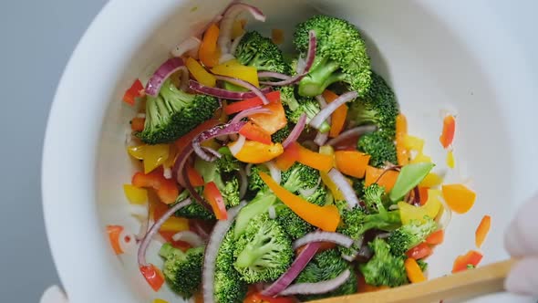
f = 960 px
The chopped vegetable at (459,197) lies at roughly 59.8 cm from the camera.
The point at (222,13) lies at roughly 57.8 cm from the camera.
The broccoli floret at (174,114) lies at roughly 57.2 cm from the camera.
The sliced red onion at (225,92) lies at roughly 59.0 cm from the camera.
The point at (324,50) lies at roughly 59.3 cm from the camera.
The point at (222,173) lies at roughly 61.1 cm from the camera.
